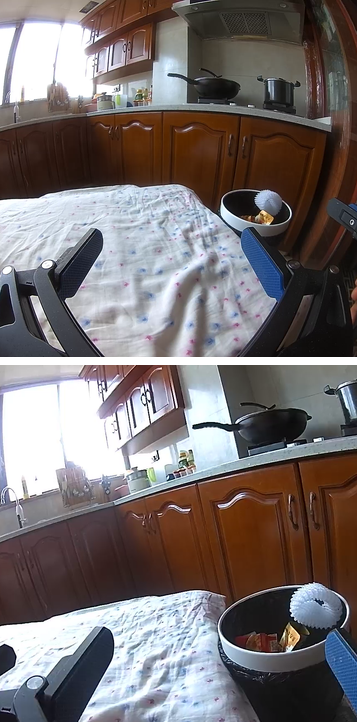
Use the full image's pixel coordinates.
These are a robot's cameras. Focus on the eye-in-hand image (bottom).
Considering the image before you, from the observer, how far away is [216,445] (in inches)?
48.86

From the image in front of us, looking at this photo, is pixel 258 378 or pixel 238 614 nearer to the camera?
pixel 238 614

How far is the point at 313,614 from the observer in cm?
31.8

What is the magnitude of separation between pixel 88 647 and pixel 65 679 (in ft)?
0.065

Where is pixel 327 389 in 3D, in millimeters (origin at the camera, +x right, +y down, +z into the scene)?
(506, -573, 675)

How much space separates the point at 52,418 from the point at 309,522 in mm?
2398

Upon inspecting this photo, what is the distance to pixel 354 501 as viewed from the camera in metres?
0.541

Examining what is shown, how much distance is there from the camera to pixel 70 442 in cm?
214.1

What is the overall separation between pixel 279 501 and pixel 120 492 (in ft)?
5.261

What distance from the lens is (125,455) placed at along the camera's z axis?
2.374m

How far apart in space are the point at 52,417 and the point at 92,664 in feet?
8.511

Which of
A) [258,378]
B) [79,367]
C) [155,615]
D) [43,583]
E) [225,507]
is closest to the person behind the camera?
[155,615]

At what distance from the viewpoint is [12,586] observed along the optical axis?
1.325 m

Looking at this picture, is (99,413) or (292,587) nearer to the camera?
(292,587)

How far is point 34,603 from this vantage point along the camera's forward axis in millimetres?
1403

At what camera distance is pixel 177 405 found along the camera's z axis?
1334mm

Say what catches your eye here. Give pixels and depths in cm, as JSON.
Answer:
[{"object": "bin", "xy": [283, 660], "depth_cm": 24.7}]

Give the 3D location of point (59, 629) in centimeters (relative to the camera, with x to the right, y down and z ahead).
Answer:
(-28.9, 19.5, 53.4)
